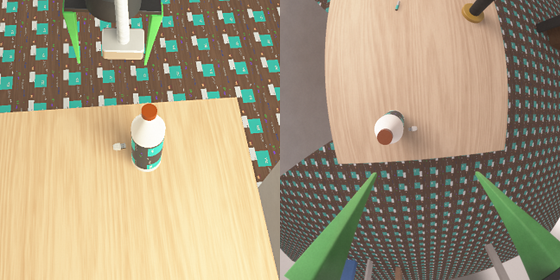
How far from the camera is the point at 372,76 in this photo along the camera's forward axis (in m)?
0.42

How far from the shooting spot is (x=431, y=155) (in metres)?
0.52

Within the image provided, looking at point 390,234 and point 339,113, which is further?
point 390,234

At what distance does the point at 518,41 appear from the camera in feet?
3.85

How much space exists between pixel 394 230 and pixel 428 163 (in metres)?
1.17

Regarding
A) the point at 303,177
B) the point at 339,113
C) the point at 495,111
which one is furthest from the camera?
the point at 303,177

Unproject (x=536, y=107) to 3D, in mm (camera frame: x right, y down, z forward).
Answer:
(1535, -415, 1429)

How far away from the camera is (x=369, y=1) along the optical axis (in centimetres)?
33.2

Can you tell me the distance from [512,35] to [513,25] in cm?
17.5

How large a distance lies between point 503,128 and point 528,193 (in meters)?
2.25

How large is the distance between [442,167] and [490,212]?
1217mm

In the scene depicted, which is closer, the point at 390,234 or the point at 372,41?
the point at 372,41

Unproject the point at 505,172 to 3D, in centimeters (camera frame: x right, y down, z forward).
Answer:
(112.2, 43.5, 164.5)

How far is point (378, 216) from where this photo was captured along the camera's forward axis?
1658 millimetres

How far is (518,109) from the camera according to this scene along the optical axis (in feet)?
4.64

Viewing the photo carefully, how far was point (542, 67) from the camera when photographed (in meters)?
1.28

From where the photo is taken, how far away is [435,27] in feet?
1.28

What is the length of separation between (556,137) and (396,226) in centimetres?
281.4

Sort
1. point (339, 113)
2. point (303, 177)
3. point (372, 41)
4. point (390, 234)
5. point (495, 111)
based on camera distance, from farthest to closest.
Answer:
point (390, 234) → point (303, 177) → point (495, 111) → point (339, 113) → point (372, 41)

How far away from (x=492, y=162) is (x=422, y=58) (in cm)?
153.3

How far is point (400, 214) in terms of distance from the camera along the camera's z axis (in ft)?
5.48

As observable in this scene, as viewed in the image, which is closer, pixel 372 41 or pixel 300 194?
pixel 372 41

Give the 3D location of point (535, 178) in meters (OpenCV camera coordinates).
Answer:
(1.886, 0.640, 1.778)
